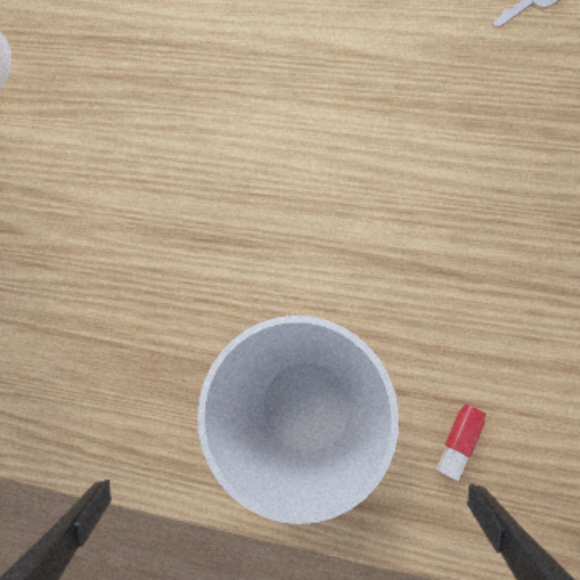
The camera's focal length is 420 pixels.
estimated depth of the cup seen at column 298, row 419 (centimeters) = 26
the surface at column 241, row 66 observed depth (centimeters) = 33
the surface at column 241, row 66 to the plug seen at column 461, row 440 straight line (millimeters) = 306
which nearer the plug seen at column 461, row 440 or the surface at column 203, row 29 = plug seen at column 461, row 440
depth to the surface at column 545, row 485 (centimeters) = 24
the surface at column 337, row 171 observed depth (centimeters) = 30
